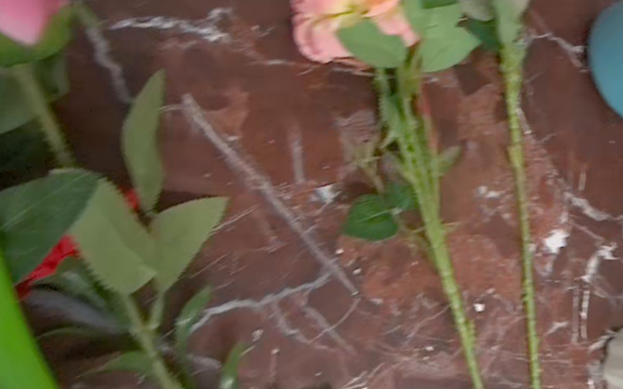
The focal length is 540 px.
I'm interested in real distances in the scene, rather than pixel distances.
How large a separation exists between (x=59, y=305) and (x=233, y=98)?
0.120m

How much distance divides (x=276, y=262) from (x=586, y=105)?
0.263 m

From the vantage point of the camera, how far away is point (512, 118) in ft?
1.216

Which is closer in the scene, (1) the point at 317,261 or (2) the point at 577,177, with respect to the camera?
(1) the point at 317,261

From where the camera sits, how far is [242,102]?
337 millimetres

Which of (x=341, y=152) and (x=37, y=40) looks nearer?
(x=37, y=40)

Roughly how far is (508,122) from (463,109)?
0.118 ft

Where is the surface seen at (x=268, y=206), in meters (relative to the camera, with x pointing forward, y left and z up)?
(0.336, 0.020, -0.005)

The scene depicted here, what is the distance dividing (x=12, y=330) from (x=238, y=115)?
13.7 centimetres

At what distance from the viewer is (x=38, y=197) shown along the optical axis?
0.250 metres

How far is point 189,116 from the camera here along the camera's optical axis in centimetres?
33.0

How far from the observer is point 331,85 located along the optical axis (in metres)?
0.352

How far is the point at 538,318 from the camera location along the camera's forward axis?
1.223ft

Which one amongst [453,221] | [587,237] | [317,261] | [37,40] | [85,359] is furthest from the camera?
[587,237]

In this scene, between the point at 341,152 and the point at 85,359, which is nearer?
the point at 85,359

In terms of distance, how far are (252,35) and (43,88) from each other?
0.113 meters

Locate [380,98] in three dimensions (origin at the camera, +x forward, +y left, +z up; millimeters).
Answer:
(353, -44, 58)

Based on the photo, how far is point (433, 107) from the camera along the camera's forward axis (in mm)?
368

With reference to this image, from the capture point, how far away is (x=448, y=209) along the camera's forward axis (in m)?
0.363

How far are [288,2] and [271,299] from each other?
166mm

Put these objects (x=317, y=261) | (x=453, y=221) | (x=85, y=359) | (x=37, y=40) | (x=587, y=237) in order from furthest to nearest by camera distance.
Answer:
(x=587, y=237) > (x=453, y=221) > (x=317, y=261) > (x=85, y=359) > (x=37, y=40)

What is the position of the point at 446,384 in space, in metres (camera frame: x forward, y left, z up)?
(0.351, -0.085, -0.112)

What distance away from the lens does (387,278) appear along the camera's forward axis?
0.349 metres
